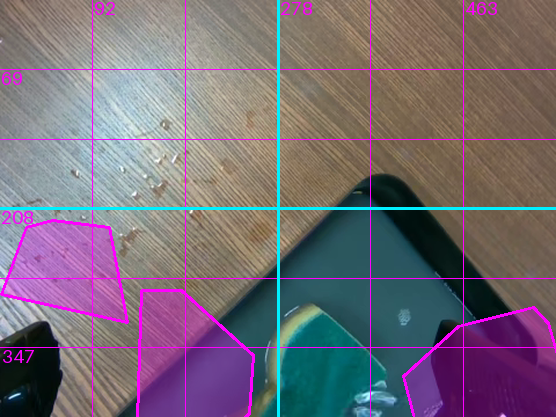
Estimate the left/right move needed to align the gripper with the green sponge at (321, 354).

5.0 cm right, approximately.

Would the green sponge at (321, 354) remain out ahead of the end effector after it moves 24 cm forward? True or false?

False.

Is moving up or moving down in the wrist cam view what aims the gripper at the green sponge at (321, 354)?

The gripper should go down.

